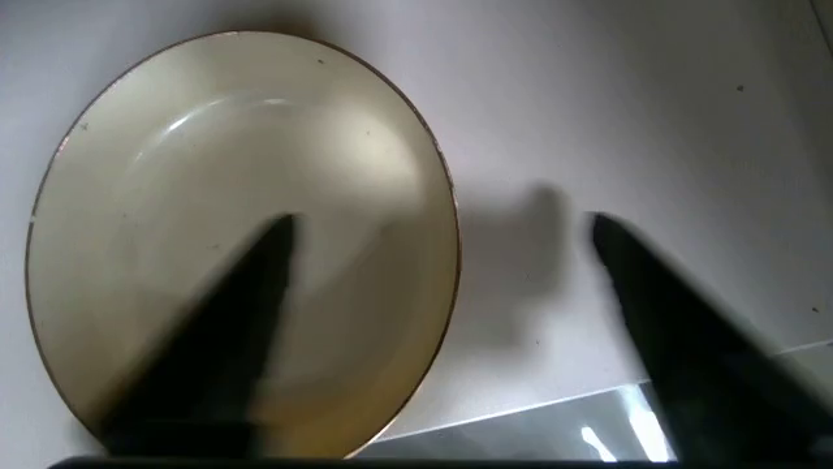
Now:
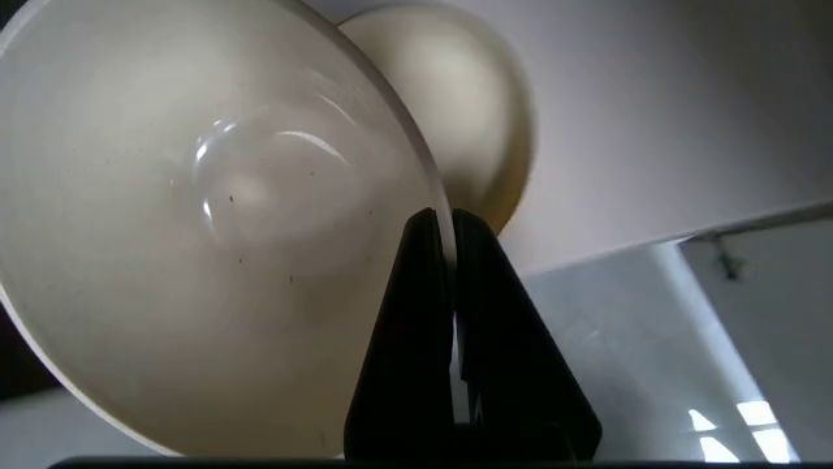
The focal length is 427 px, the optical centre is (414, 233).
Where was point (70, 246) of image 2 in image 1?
out of view
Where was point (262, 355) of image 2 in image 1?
out of view
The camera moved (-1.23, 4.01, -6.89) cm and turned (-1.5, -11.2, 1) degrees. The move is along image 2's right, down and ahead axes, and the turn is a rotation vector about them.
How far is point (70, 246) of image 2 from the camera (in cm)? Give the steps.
In image 1: out of view, so can't triangulate
Depth by eye ≈ 15.2 cm
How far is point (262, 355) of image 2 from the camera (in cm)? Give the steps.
In image 1: out of view, so can't triangulate
Depth by eye ≈ 17.7 cm
